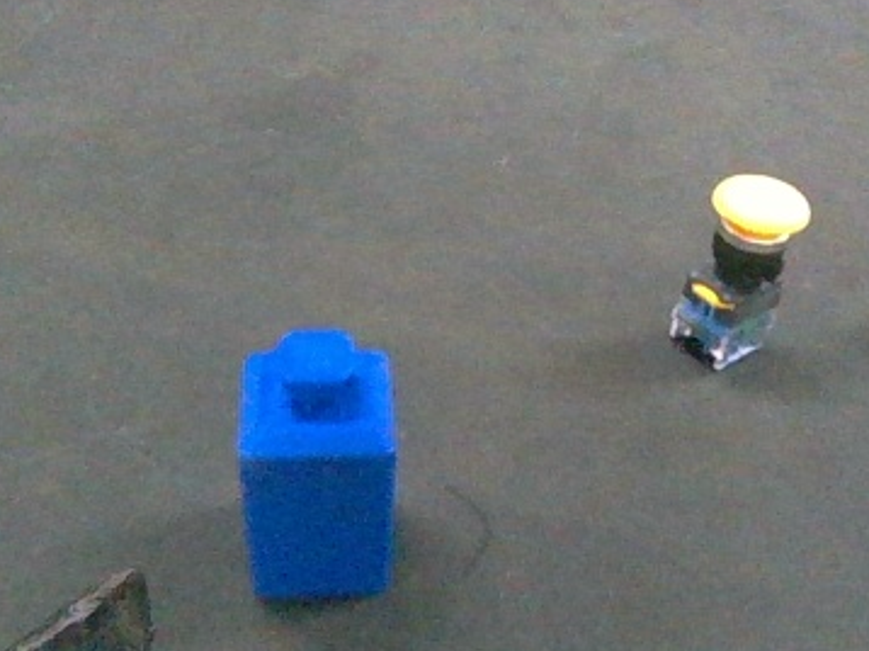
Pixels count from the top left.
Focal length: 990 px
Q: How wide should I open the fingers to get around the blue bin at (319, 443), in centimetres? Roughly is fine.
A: 4
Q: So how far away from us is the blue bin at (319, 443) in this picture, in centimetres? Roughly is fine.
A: 29
